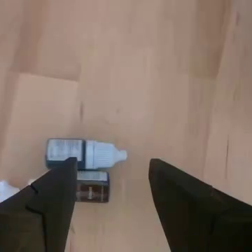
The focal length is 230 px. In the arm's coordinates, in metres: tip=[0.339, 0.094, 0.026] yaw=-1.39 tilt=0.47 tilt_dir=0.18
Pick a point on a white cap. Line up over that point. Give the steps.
White cap: at (104, 155)
Going straight down, the gripper lands at: (113, 163)
Error right in the picture ≈ -0.006 m
Error up in the picture ≈ 0.004 m
Picture right, in the arm's axes = (cos(yaw), sin(yaw)) = (cos(-1.39), sin(-1.39)) = (0.180, -0.984)
Picture up, in the arm's axes = (-sin(yaw), cos(yaw)) = (0.984, 0.180)
Move = error right · picture right + error up · picture up = -0.006 · (0.180, -0.984) + 0.004 · (0.984, 0.180) = (0.003, 0.007) m
Target = tip + move = (0.339, 0.094) + (0.003, 0.007) = (0.342, 0.101) m
Length of the move = √(0.003² + 0.007²) = 0.008 m
Lined up already (within 0.02 m)? 0.008 < 0.02, so yes
